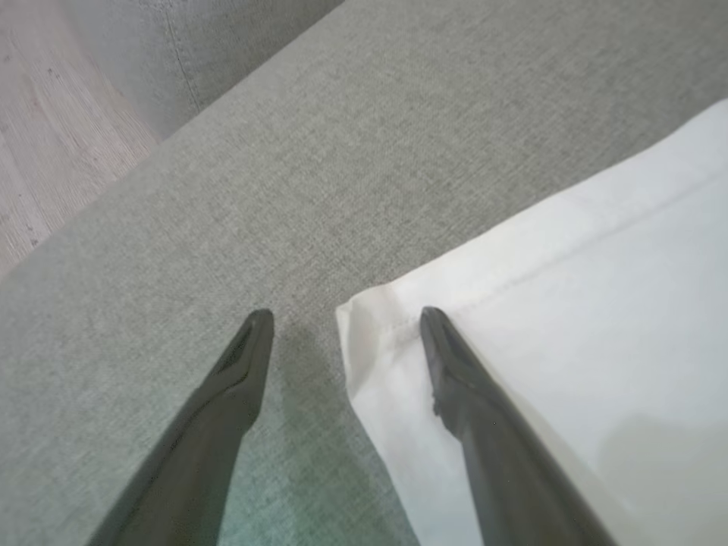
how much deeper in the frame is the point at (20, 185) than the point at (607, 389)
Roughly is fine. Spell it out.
Fifty-three centimetres.
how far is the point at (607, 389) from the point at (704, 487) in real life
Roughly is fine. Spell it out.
Three centimetres.
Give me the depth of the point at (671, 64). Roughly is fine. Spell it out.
Thirteen centimetres.
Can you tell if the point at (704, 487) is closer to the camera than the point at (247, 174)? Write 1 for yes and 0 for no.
1
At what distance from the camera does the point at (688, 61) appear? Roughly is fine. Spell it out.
Thirteen centimetres.
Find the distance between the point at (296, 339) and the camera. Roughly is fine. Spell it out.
Eleven centimetres.
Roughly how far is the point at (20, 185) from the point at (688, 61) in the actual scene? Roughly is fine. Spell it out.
Eighty-nine centimetres.
